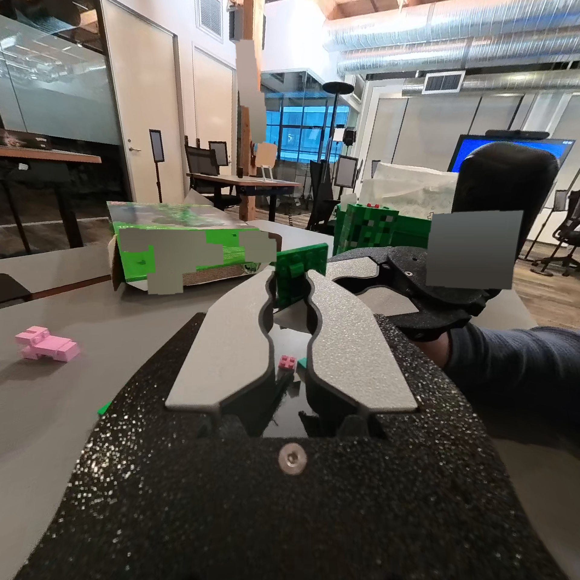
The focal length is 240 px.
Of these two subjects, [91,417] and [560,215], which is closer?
[91,417]

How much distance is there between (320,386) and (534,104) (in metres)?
6.76

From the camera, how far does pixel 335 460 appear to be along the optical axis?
0.05 metres

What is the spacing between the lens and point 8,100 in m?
2.38

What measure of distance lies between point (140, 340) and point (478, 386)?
1.087 feet

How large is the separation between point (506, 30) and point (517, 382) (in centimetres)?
514.6

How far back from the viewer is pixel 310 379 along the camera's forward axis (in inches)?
2.85

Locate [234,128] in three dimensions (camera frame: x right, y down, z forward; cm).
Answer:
(-106.9, -309.6, 466.5)

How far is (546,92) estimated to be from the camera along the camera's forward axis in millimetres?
4078

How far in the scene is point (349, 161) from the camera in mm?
2647

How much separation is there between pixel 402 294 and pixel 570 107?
6.71 metres

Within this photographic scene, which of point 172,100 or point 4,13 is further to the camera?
point 172,100

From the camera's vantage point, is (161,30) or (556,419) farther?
(161,30)

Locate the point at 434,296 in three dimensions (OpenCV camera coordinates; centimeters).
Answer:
(9.6, 0.4, 16.2)

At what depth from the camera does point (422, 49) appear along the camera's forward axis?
3.76m

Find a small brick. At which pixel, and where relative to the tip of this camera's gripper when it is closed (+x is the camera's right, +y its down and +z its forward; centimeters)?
(295, 269), offset (0.3, -0.3, -0.5)

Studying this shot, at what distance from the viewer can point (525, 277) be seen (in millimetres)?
3065

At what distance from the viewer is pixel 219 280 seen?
16.08 inches
